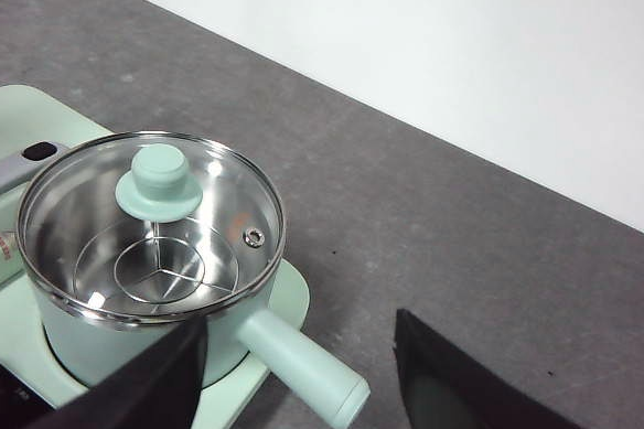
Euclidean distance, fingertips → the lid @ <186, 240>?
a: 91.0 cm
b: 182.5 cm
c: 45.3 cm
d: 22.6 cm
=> d
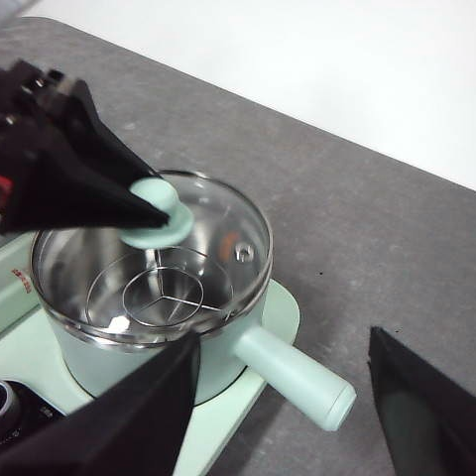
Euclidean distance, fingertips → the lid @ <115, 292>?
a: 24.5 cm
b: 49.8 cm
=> a
